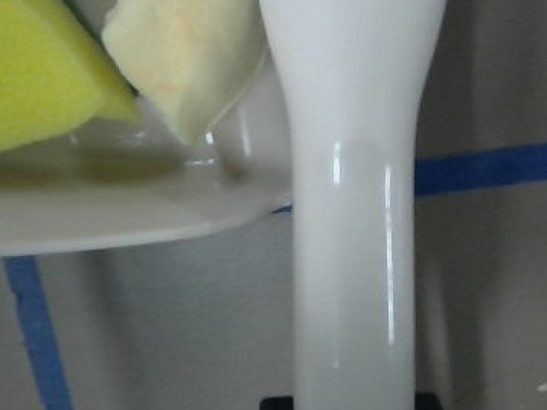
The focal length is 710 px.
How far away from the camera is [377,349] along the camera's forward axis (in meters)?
0.13

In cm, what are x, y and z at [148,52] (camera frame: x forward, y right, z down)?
(16.6, -2.9, -3.6)

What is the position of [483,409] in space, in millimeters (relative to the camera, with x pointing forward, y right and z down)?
(215, 64, 62)

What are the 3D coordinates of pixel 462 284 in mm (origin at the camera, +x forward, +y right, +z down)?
(203, 55, 23)

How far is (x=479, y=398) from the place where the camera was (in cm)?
21.4

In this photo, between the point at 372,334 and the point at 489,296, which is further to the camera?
the point at 489,296

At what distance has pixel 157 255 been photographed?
0.22 metres

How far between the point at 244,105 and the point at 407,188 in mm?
64

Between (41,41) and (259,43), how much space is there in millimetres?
53

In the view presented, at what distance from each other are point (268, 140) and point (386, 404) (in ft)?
0.26

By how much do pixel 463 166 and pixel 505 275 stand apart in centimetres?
3.4

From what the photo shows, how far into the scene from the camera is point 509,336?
0.674 feet

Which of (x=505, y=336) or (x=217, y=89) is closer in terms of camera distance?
(x=217, y=89)

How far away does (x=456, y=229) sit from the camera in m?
0.20

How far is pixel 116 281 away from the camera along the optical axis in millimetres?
225

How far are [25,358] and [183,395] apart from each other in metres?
0.06

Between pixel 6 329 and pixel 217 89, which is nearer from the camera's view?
pixel 217 89

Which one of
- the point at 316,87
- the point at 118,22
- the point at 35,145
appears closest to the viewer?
the point at 316,87

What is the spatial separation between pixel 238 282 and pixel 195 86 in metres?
0.07

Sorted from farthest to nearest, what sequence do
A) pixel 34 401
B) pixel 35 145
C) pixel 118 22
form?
pixel 34 401 > pixel 35 145 > pixel 118 22

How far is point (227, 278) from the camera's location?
0.715 feet

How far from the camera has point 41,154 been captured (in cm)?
19.4

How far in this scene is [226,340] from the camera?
0.23 metres
